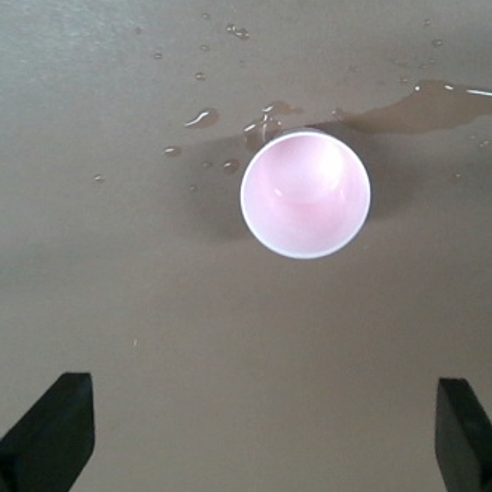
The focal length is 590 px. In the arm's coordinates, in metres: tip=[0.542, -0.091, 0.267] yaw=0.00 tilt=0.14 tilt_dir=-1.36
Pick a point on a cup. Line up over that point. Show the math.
Cup: pixel (306, 187)
Going straight down, the gripper lands at: (276, 191)
Gap right in the picture ~ 0.021 m
Gap up in the picture ~ 0.005 m
Picture right, in the arm's axes = (cos(yaw), sin(yaw)) = (cos(0.00), sin(0.00)) = (1.000, 0.000)
Picture up, in the arm's axes = (-sin(yaw), cos(yaw)) = (0.000, 1.000)
Move = gap right * picture right + gap up * picture up = 0.021 * (1.000, 0.000) + 0.005 * (0.000, 1.000) = (0.021, 0.005) m
Target = tip + move = (0.542, -0.091) + (0.021, 0.005) = (0.563, -0.086) m
Length of the move = sqrt(0.021**2 + 0.005**2) = 0.022 m
Lined up before moving (within 0.02 m)? 0.022 >= 0.02, so no
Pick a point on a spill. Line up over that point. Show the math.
Spill: pixel (440, 104)
Going straight down, the gripper lands at: (276, 191)
Gap right in the picture ~ 0.118 m
Gap up in the picture ~ 0.062 m
Picture right, in the arm's axes = (cos(yaw), sin(yaw)) = (cos(0.00), sin(0.00)) = (1.000, 0.000)
Picture up, in the arm's axes = (-sin(yaw), cos(yaw)) = (0.000, 1.000)
Move = gap right * picture right + gap up * picture up = 0.118 * (1.000, 0.000) + 0.062 * (0.000, 1.000) = (0.118, 0.062) m
Target = tip + move = (0.542, -0.091) + (0.118, 0.062) = (0.660, -0.029) m
Length of the move = sqrt(0.118**2 + 0.062**2) = 0.133 m
Lined up before moving (within 0.02 m)? 0.133 >= 0.02, so no
